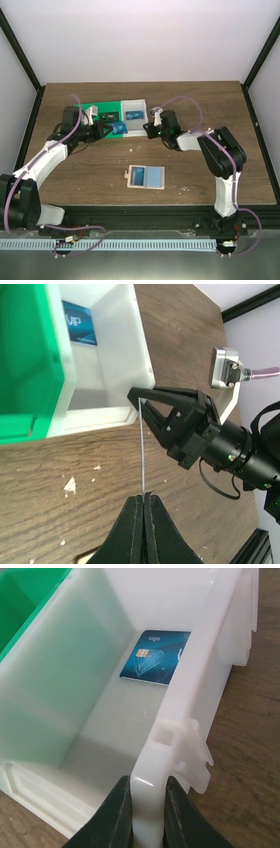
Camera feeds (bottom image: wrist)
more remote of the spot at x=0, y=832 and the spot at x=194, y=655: the spot at x=0, y=832
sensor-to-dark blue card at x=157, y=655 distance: 18.9 cm
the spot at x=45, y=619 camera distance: 14.5 cm
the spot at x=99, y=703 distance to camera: 19.3 cm
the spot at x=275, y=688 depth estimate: 14.5 cm
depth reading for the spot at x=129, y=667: 19.4 cm
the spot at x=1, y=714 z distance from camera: 13.2 cm
